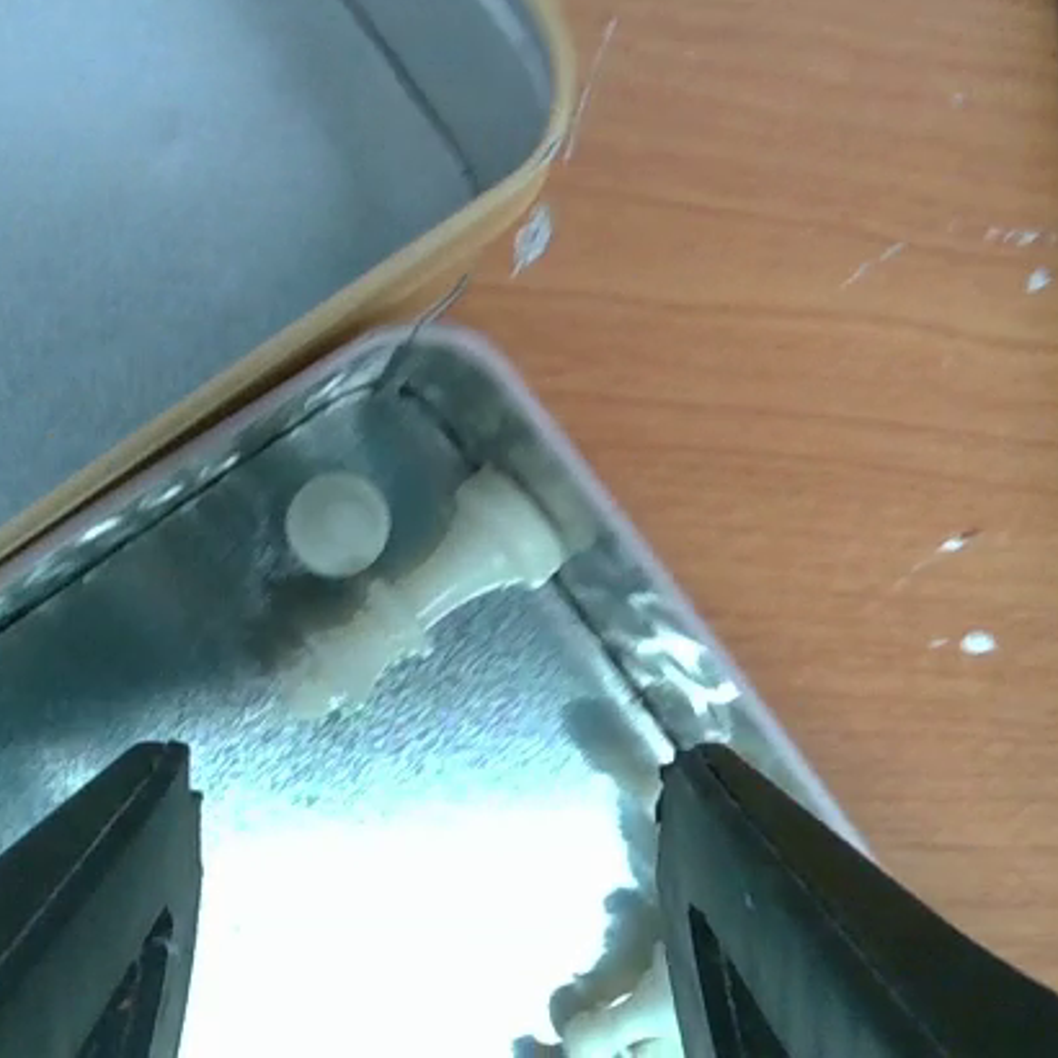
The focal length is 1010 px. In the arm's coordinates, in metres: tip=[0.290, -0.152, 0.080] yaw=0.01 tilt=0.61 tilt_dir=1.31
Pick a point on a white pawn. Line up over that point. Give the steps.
White pawn: at (504, 543)
Where the gripper would land: (355, 726)
Error right in the image ≈ 0.020 m
Error up in the image ≈ 0.028 m
Image right, in the arm's axes = (cos(yaw), sin(yaw)) = (cos(0.01), sin(0.01)) = (1.000, 0.010)
Image up, in the arm's axes = (-sin(yaw), cos(yaw)) = (-0.010, 1.000)
Move = error right × image right + error up × image up = 0.020 × (1.000, 0.010) + 0.028 × (-0.010, 1.000) = (0.020, 0.028) m
Goal = tip + move = (0.290, -0.152) + (0.020, 0.028) = (0.310, -0.124) m
Distance to move = √(0.020² + 0.028²) = 0.034 m
Lined up before the move (within 0.02 m)? 0.034 ≥ 0.02, so no
